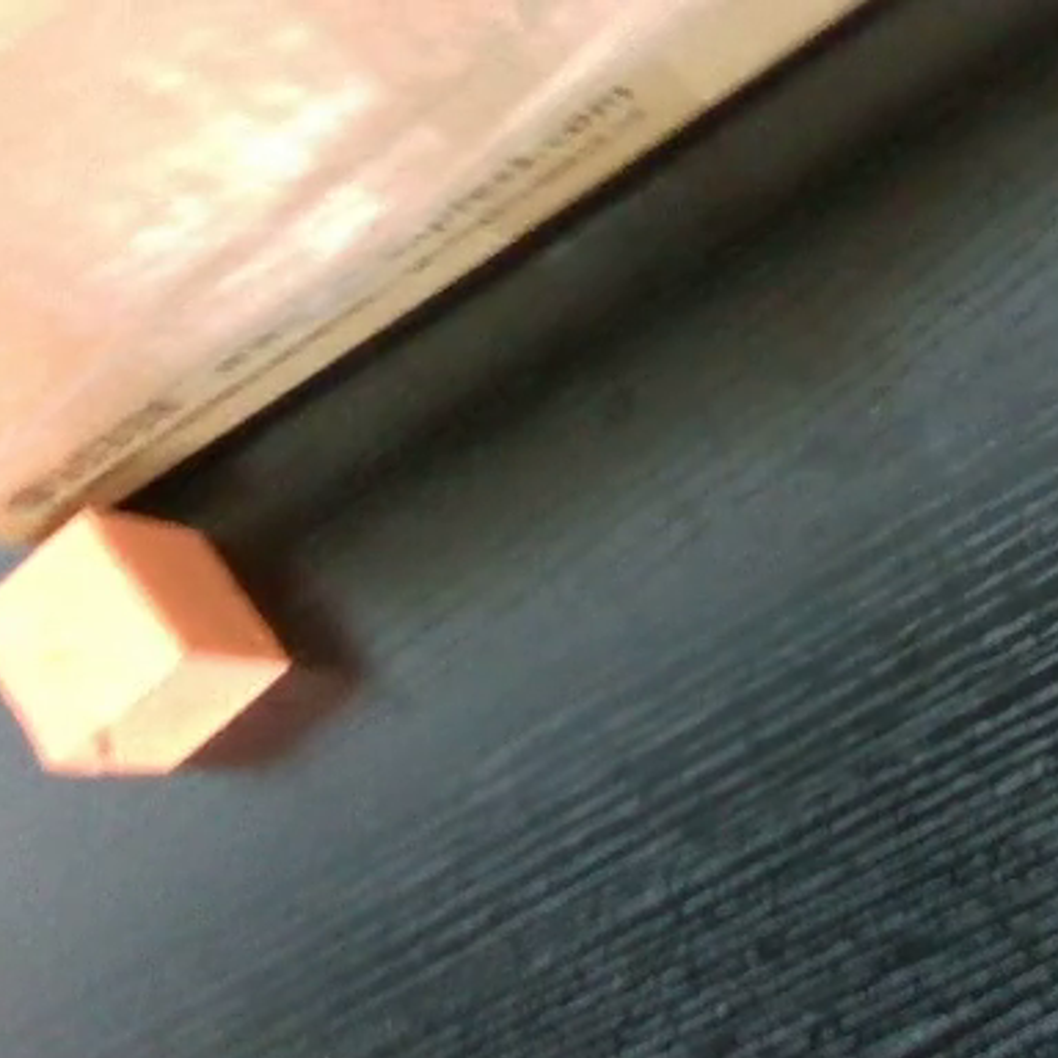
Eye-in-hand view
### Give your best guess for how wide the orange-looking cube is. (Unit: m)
Approx. 0.050 metres.

